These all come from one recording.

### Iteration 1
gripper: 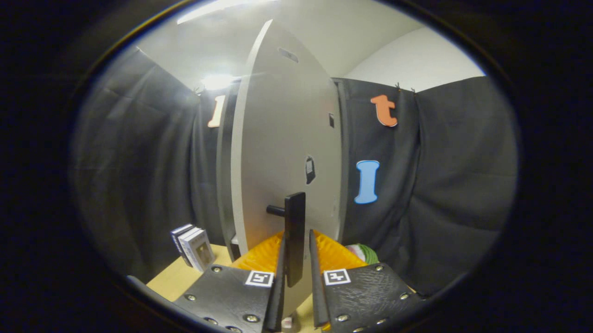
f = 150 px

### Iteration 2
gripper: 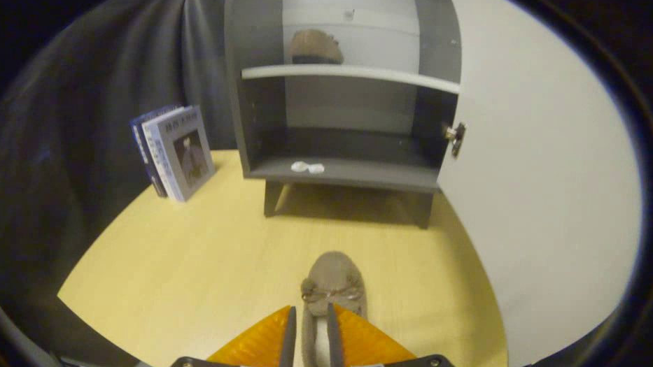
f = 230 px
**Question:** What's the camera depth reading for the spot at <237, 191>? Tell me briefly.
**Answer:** Its depth is about 55.5 centimeters.

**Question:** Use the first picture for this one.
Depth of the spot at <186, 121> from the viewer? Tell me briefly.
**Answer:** Depth: 85.8 centimeters.

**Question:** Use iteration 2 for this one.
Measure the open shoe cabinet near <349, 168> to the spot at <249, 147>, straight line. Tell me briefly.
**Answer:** Approximately 18.5 centimeters.

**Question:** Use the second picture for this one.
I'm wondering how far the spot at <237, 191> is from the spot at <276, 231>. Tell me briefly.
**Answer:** Roughly 19.8 centimeters.

